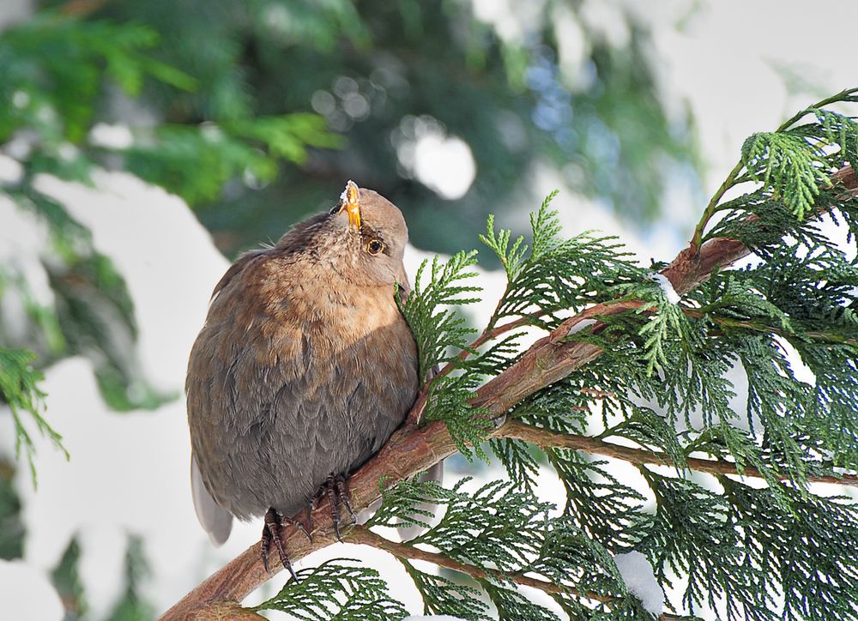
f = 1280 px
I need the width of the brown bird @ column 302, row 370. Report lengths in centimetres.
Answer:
10 centimetres
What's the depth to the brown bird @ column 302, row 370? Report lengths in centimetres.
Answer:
57 centimetres
